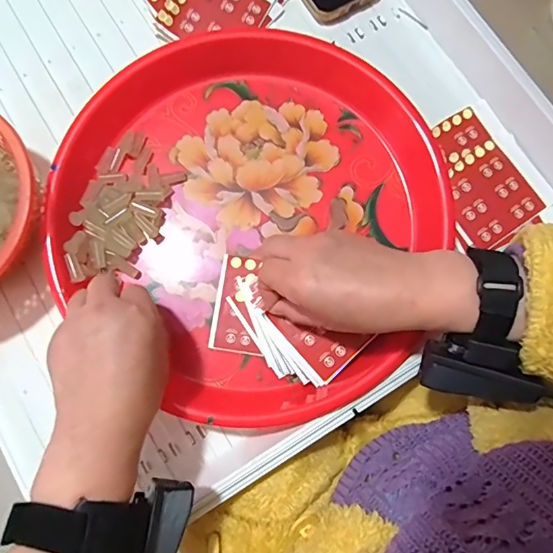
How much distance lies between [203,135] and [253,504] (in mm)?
319

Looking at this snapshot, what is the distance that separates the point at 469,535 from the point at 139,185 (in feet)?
1.140

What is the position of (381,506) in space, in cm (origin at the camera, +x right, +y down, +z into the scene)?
(6.7, 14.7, 29.8)

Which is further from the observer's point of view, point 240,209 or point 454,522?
point 240,209

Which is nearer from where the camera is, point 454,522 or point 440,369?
point 454,522

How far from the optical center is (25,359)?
1.300ft

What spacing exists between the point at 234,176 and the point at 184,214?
5.7cm

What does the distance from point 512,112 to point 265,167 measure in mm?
232

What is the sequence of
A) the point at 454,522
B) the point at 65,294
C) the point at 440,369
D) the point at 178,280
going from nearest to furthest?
the point at 454,522 < the point at 440,369 < the point at 65,294 < the point at 178,280

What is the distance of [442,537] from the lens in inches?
8.30

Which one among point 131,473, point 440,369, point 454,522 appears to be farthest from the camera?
point 440,369

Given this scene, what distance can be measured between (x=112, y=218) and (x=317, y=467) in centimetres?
27.1

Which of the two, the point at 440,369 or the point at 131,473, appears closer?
the point at 131,473

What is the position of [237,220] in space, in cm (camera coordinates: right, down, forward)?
(-3.5, -5.0, 41.1)

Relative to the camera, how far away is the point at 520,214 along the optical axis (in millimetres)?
415

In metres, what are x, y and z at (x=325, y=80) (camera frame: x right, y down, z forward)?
(0.045, -0.180, 0.423)

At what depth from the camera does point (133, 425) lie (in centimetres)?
27.7

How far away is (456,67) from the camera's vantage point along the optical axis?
44.8 cm

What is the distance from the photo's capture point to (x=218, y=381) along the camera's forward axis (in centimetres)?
38.5

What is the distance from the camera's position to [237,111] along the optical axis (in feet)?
1.407

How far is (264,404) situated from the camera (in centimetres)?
38.1

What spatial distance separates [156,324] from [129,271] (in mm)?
102

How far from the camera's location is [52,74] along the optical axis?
1.446 feet
